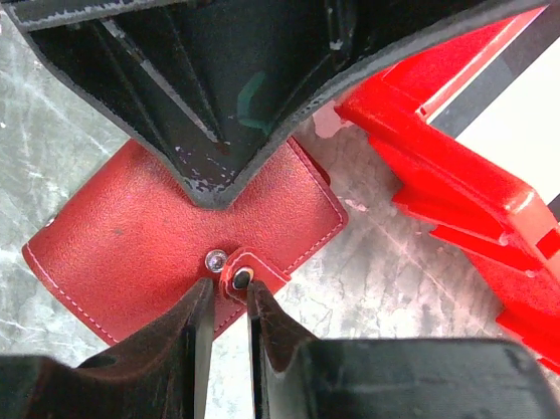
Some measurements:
**distance from fingertips to the dark-red card holder seen at 118,260?
[A] 29 mm
[B] 45 mm**
B

